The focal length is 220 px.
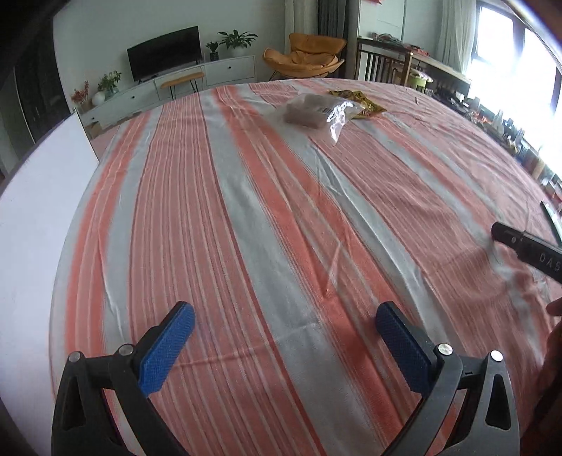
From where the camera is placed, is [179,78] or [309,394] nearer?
[309,394]

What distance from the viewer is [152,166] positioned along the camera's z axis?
0.197m

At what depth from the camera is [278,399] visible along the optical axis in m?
0.083

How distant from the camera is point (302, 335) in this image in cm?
10.3

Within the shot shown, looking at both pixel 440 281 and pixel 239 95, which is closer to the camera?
pixel 440 281

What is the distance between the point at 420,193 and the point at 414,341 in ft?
0.494

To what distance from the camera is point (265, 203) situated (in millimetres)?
157

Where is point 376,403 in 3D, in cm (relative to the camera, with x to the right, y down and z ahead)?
(4.6, 8.3, 7.8)

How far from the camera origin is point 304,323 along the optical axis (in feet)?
0.349

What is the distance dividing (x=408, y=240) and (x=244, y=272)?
0.115 meters

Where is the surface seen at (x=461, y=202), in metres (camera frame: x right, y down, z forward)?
(0.183, -0.038, 0.165)

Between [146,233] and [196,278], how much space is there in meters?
0.063

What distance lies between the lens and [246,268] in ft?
0.412

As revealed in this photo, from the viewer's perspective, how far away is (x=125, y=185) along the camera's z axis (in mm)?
180

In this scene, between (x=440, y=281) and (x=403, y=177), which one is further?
(x=403, y=177)

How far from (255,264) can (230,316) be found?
35 millimetres

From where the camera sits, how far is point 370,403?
78mm

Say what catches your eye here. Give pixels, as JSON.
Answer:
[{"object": "box", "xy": [42, 210]}, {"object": "yellow packet", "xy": [358, 100]}]
